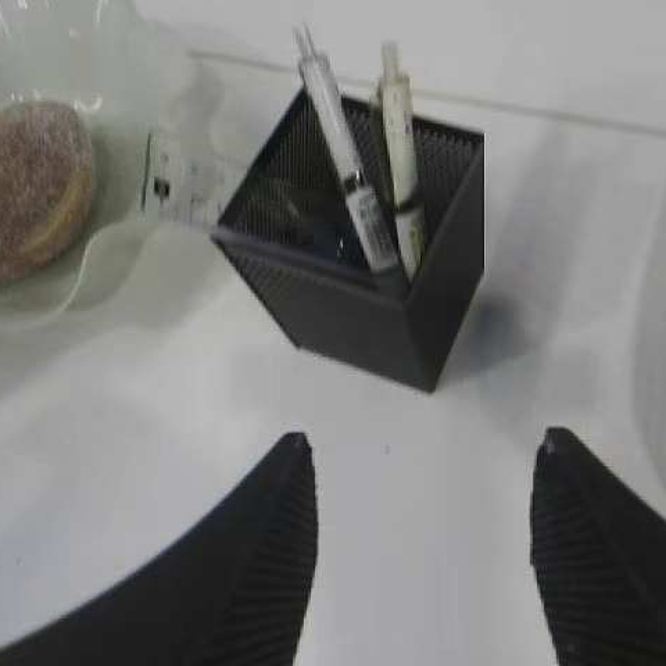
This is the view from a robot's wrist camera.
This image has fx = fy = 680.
The gripper needs to line up with the pen seen at 361,200; what side-to-side move does that take in centimeters?

1.8 cm left.

The gripper needs to line up with the holder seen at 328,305; what side-to-side move does that take in centimeters?

3.1 cm left.

Along the approach direction, how far must the gripper still advance to reach the pen seen at 361,200 in centimeters?

13.0 cm.

